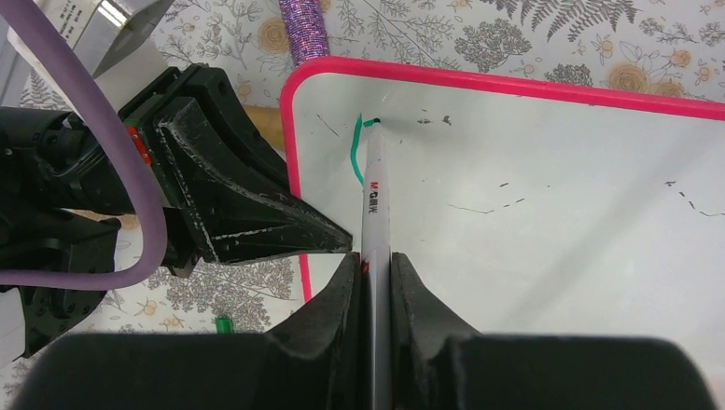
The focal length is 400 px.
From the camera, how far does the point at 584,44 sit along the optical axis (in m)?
0.397

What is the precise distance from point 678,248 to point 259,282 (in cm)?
34.4

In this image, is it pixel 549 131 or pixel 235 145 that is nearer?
pixel 549 131

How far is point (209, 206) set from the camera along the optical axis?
0.716 ft

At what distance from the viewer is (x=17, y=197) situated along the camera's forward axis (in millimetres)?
210

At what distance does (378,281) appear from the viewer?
0.120 meters

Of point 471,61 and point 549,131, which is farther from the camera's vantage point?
point 471,61

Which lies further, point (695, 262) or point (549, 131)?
point (695, 262)

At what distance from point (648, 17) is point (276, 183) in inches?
16.20

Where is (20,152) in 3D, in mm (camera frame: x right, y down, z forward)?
(-169, -26, 205)

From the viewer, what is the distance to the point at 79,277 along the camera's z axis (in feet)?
0.647

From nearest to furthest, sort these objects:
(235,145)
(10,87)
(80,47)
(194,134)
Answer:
(80,47) → (194,134) → (235,145) → (10,87)

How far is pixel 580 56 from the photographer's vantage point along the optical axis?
396 millimetres

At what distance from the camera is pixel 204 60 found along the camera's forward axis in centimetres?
43.1

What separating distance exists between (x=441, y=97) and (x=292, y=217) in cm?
10.5

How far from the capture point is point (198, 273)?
1.362 feet

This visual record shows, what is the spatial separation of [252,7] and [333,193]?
0.306 meters

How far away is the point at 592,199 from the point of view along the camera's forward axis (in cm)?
19.6

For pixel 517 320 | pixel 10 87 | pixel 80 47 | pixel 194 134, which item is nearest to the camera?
pixel 80 47

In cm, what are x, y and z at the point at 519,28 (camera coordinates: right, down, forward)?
(15.9, -17.9, 40.4)

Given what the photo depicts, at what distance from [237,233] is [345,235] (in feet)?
0.204

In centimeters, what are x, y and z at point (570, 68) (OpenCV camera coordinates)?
(20.8, -13.7, 39.6)

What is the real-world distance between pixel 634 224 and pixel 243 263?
21.9cm
